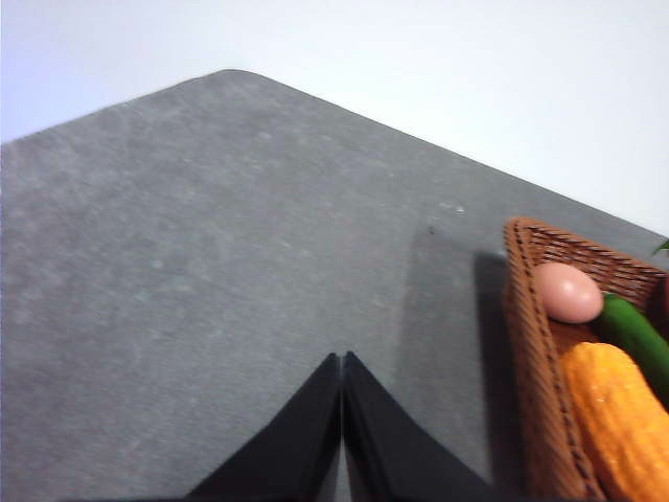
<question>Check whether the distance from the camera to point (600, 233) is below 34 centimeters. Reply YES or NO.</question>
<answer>NO</answer>
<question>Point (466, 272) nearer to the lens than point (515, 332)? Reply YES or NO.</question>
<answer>NO</answer>
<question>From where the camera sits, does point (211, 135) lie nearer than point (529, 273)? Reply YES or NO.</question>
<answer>NO</answer>
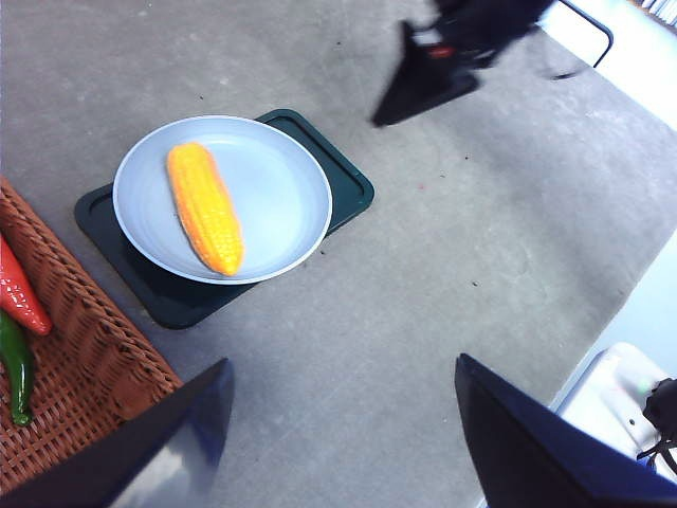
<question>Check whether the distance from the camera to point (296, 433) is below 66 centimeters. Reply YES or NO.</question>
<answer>YES</answer>
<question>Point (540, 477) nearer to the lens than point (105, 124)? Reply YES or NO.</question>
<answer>YES</answer>
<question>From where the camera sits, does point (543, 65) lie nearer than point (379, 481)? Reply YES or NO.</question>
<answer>NO</answer>
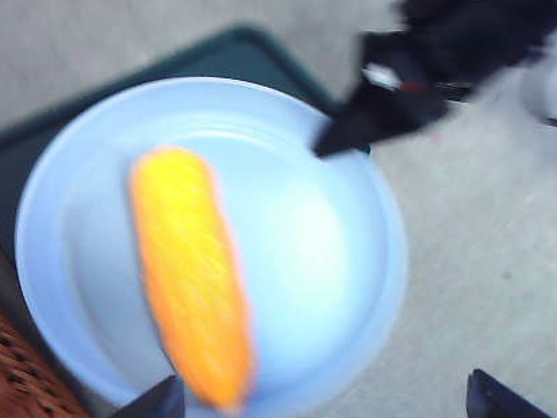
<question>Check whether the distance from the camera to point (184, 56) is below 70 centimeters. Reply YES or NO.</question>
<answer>YES</answer>
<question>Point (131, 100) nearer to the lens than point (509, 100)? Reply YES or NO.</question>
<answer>YES</answer>
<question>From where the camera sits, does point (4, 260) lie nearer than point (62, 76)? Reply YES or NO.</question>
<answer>YES</answer>
